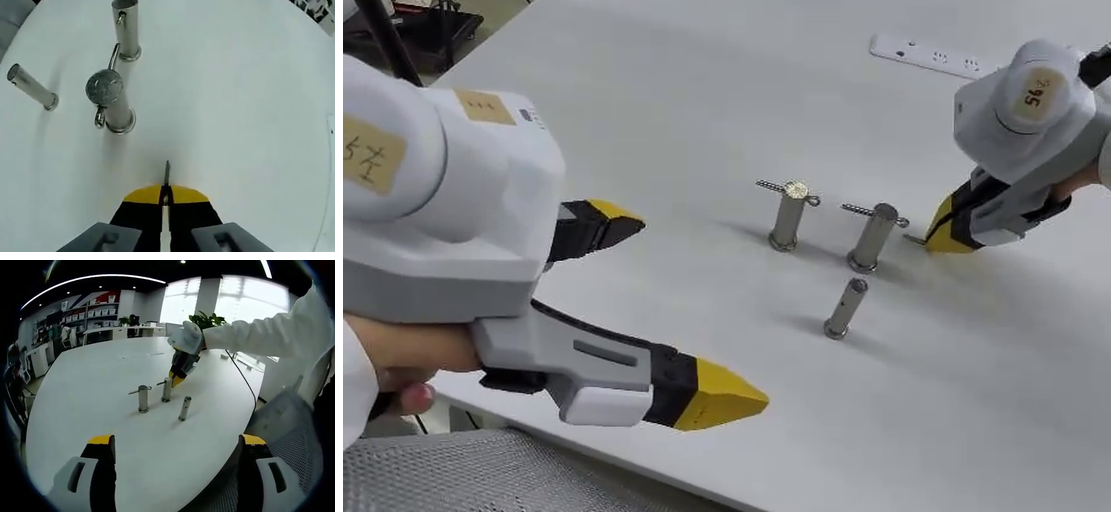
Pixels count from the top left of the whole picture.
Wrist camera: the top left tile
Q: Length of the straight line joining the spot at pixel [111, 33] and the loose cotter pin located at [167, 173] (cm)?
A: The vector from the spot at pixel [111, 33] to the loose cotter pin located at [167, 173] has a length of 16.2 cm.
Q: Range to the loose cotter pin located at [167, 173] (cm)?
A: The scene depth at the loose cotter pin located at [167, 173] is 12.9 cm.
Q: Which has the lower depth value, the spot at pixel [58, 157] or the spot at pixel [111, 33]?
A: Depth-wise, of the spot at pixel [58, 157] and the spot at pixel [111, 33], the nearer is the spot at pixel [58, 157].
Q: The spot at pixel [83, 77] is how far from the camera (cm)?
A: From the lens, the spot at pixel [83, 77] is about 13.7 cm away.
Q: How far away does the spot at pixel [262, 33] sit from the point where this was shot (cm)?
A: The range from the camera to the spot at pixel [262, 33] is 19.7 cm.
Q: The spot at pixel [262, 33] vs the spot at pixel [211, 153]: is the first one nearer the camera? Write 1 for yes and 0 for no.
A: 0
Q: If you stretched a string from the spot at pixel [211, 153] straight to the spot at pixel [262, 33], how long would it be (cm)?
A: Taking depth into account, the spot at pixel [211, 153] and the spot at pixel [262, 33] are 22.1 cm apart.
